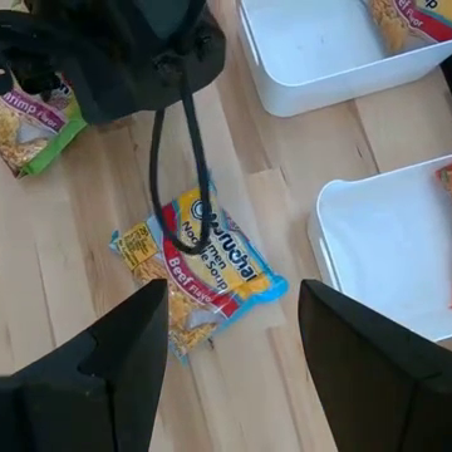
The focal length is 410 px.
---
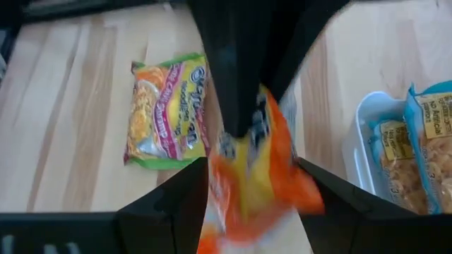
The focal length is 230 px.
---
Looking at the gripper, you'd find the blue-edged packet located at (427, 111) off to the right in this shot.
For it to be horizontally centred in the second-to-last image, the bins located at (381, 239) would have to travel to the left.
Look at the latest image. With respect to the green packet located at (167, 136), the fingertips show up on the right side of the frame.
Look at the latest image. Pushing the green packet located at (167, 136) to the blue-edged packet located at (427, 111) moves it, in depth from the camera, closer
